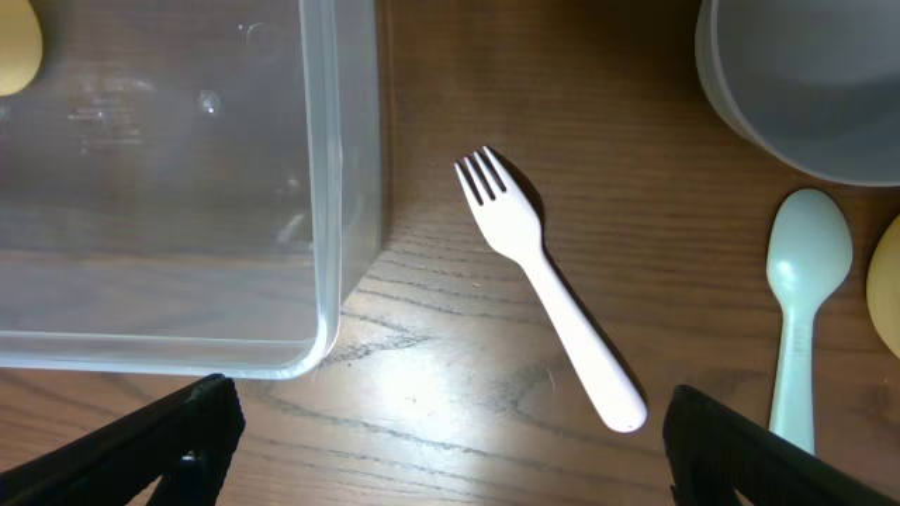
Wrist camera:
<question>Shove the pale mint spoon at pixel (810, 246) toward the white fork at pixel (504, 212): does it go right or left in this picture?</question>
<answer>left</answer>
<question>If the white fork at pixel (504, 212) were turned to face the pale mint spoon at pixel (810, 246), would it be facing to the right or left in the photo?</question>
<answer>right</answer>
